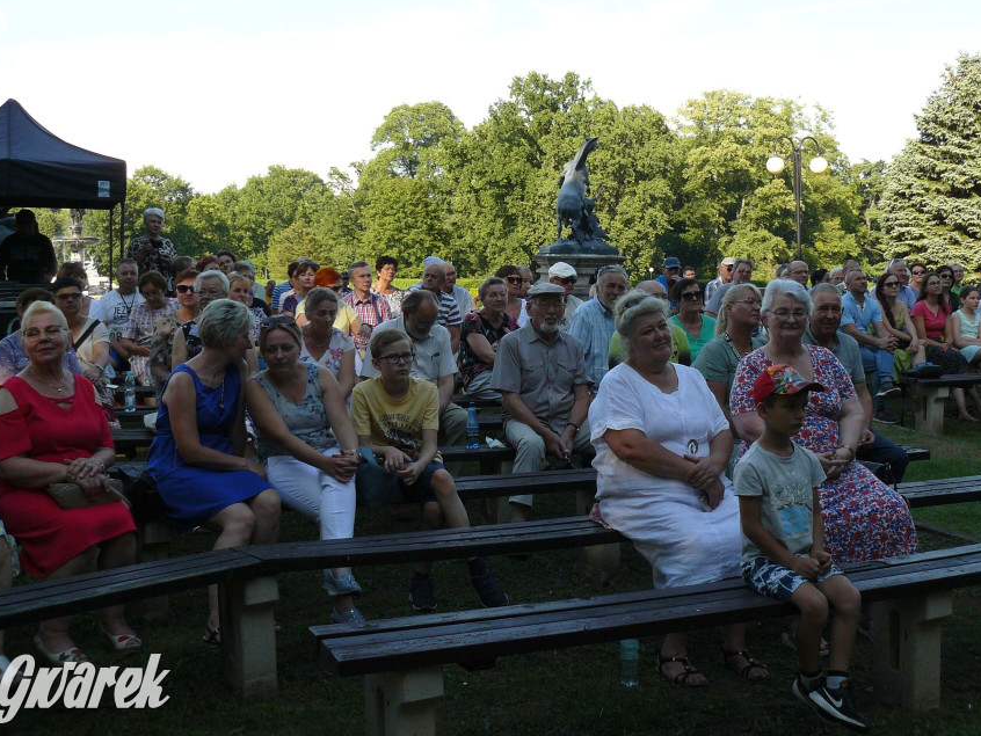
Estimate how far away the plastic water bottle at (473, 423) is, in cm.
647.7
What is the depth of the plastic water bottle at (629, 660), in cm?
388.7
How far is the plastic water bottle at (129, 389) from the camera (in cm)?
707.0
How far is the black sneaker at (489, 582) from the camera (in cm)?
475.0
